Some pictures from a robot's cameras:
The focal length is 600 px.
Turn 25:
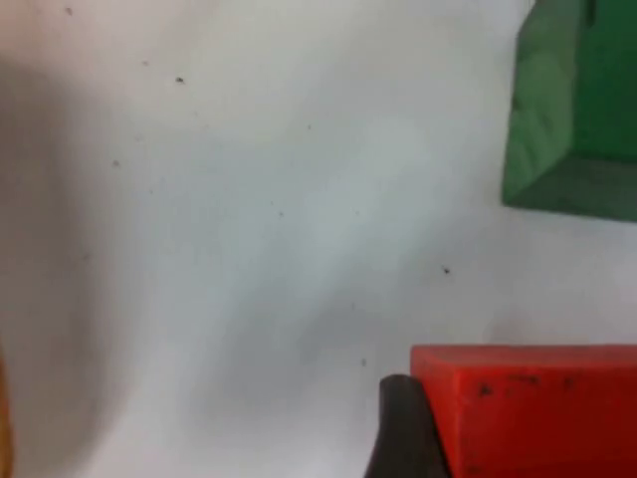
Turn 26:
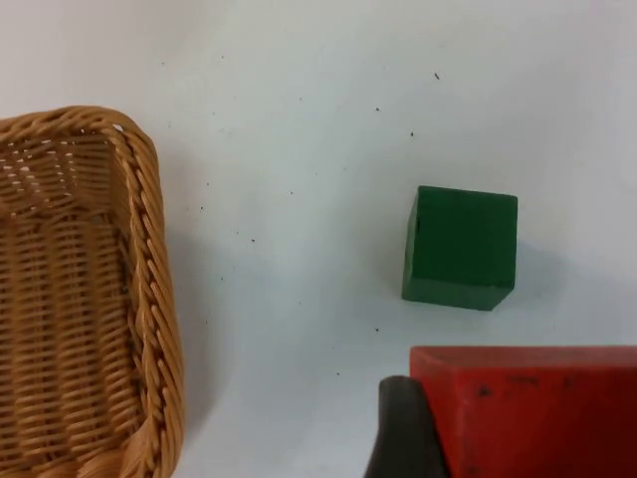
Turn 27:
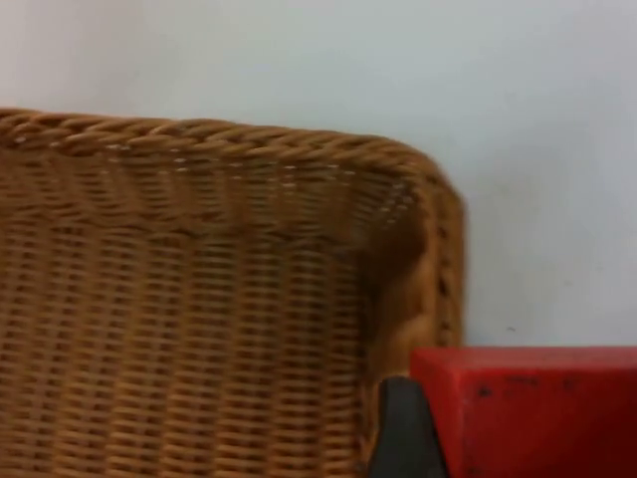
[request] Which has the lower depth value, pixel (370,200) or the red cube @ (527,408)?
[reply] The red cube @ (527,408).
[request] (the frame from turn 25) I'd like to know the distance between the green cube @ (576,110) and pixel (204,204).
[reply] 9.5 cm.
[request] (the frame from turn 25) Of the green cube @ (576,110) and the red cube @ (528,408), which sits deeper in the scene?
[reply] The green cube.
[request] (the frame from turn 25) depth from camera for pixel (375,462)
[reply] 8.5 cm.
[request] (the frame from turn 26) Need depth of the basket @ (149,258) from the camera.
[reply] 28.4 cm.
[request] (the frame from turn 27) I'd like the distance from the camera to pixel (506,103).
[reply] 32.9 cm.
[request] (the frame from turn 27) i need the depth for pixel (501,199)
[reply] 31.5 cm.
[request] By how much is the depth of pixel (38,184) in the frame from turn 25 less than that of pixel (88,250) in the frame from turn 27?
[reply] 13.3 cm.
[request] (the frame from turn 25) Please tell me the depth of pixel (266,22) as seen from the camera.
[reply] 16.9 cm.
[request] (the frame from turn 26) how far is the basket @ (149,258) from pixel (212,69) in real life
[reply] 16.2 cm.
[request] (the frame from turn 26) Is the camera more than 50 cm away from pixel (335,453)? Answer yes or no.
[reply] No.
